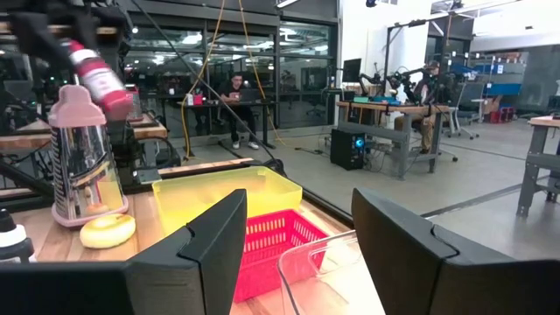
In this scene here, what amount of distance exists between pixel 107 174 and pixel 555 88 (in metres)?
6.585

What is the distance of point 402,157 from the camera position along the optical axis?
2991mm

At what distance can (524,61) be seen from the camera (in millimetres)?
4956

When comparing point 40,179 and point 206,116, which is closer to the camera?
point 40,179

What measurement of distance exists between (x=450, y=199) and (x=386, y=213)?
297.3 centimetres

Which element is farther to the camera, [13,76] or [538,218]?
[13,76]

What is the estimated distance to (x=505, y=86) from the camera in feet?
16.623

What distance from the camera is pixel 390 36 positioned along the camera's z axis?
3906 mm

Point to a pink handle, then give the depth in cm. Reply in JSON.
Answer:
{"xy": [76, 111], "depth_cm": 49.4}

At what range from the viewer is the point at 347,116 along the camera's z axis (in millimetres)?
3606

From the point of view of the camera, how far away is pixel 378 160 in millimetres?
3360

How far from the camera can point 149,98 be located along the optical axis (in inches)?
168.73

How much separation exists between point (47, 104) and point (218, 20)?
8.829 ft

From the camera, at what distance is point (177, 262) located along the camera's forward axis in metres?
0.056

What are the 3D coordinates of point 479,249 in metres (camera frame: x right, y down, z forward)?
(0.043, 0.021, 0.061)

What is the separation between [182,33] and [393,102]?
317.3 centimetres

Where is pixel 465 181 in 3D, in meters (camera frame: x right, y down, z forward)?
(2.026, 0.293, 3.030)

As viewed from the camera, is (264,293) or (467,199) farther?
(467,199)
